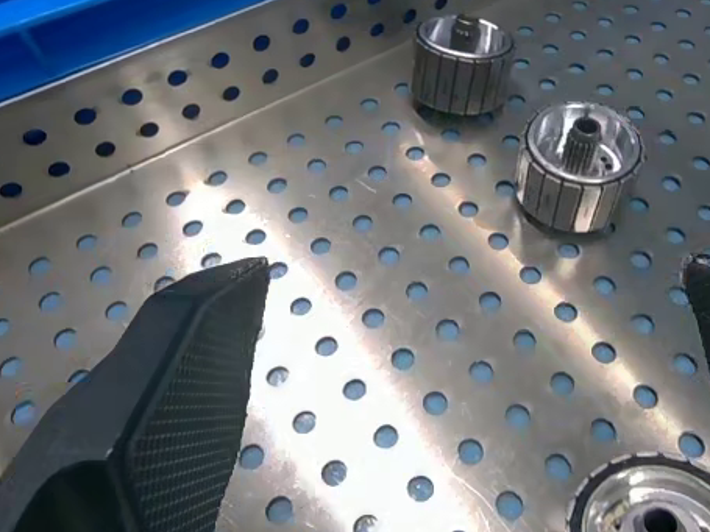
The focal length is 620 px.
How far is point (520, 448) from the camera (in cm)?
17.1
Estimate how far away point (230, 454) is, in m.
0.08
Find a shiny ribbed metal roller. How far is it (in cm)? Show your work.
Pixel: (462, 50)
Edge pixels: (451, 112), (469, 17)
Span in the image = √((469 - 451)² + (112 - 17)²) = 97 px
True span ≈ 3.7 cm
Depth = focal length · true span / span in the image = 620 · 3.7 / 97 = 23.6 cm
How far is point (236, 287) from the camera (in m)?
0.09
